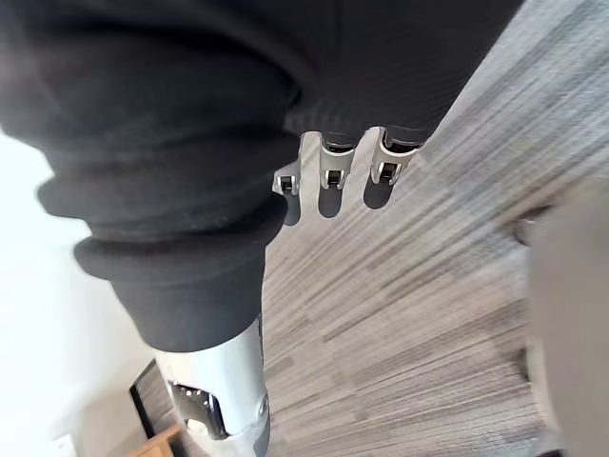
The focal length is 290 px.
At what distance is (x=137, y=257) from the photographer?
0.06 metres

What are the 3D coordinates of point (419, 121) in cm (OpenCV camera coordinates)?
(3.6, -3.5, 8.4)

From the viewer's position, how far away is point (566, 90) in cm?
41.0

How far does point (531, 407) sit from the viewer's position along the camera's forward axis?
1.711ft

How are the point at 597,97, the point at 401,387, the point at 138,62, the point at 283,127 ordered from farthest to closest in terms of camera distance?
1. the point at 401,387
2. the point at 597,97
3. the point at 283,127
4. the point at 138,62

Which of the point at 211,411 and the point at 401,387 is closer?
the point at 211,411

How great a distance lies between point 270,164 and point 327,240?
2.182 feet

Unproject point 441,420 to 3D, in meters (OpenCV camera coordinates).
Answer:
(0.321, 0.401, 0.636)

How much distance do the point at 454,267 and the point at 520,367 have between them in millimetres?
215

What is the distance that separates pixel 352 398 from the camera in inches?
30.51

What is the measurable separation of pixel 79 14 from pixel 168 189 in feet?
0.08

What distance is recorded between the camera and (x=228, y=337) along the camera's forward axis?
0.07 metres

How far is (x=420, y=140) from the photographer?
0.11 metres

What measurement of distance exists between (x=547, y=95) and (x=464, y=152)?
130mm

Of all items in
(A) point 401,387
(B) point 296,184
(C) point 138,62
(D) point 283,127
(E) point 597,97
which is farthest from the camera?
(A) point 401,387

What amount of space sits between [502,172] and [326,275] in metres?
0.43

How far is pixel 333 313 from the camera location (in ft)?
2.48

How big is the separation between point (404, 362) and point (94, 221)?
731 mm

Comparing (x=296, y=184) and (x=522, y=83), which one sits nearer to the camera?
(x=296, y=184)

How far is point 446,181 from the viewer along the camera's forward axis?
1.726ft

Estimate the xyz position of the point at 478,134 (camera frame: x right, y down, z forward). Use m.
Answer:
(0.308, -0.179, 0.485)

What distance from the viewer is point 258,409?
86 mm

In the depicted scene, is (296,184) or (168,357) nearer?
(168,357)
